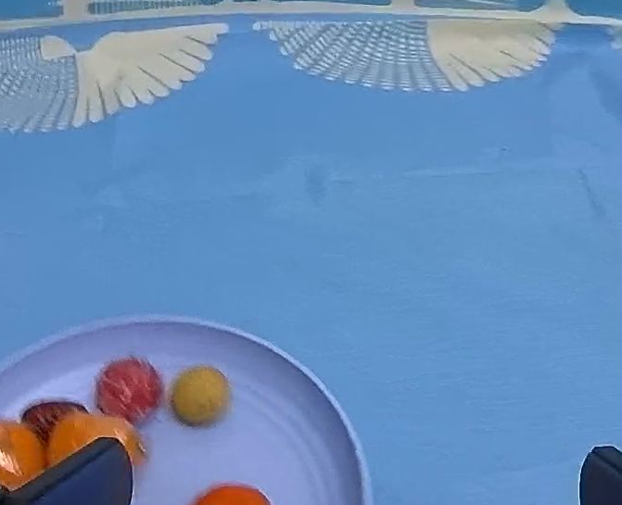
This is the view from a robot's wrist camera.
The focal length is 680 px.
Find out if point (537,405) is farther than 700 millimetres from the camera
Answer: Nope
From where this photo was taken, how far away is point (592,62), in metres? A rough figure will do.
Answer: About 0.56 metres
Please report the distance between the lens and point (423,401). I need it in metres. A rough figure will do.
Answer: About 0.32 metres
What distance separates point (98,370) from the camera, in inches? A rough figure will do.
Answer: About 13 inches
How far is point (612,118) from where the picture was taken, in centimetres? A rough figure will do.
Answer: About 50 centimetres
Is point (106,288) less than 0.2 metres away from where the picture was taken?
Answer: Nope
